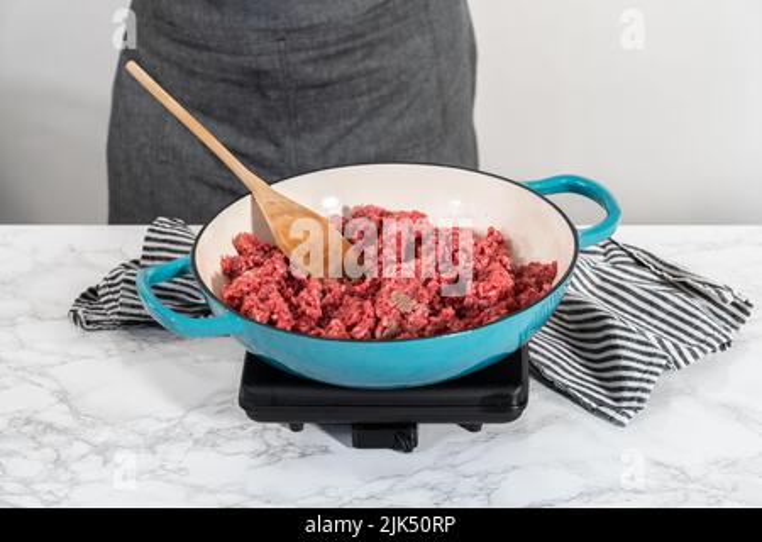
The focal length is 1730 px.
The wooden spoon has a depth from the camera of 4.7 ft.
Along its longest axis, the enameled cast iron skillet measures 1.3 ft.
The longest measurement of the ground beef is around 0.9 ft.
